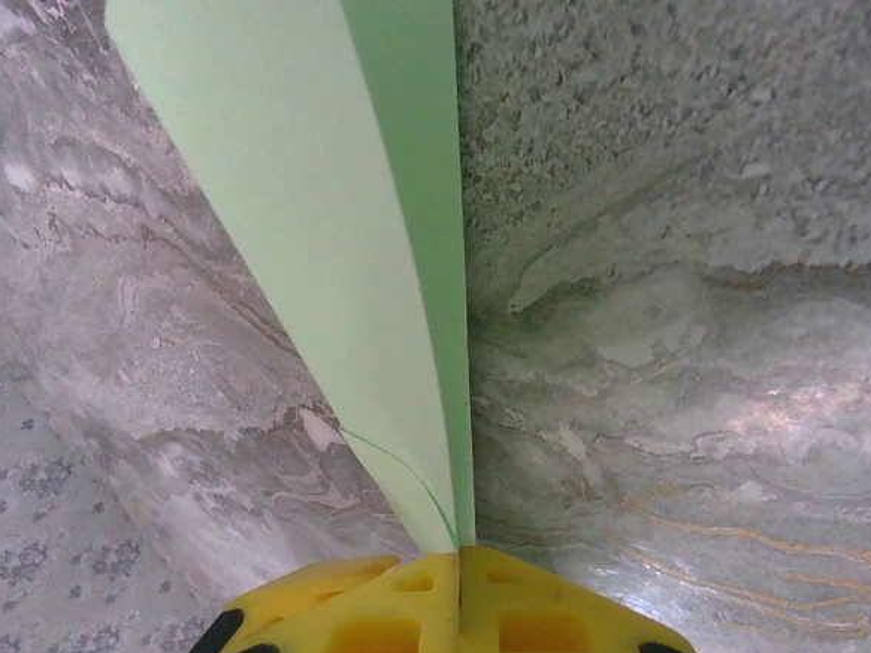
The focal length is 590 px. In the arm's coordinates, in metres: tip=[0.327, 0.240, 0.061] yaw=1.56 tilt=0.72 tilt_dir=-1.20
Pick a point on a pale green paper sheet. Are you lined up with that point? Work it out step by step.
Pale green paper sheet: at (329, 178)
Going straight down, the gripper lands at: (594, 422)
Error right in the image ~ -0.054 m
Error up in the image ~ 0.043 m
Image right, in the arm's axes = (cos(yaw), sin(yaw)) = (cos(1.56), sin(1.56)) = (0.011, 1.000)
Image up, in the arm's axes = (-sin(yaw), cos(yaw)) = (-1.000, 0.011)
Move = error right * image right + error up * image up = -0.054 * (0.011, 1.000) + 0.043 * (-1.000, 0.011) = (-0.044, -0.054) m
Target = tip + move = (0.327, 0.240) + (-0.044, -0.054) = (0.283, 0.186) m
Length of the move = sqrt((-0.044)**2 + (-0.054)**2) = 0.070 m
Lined up (within 0.02 m)? 0.070 >= 0.02, so no
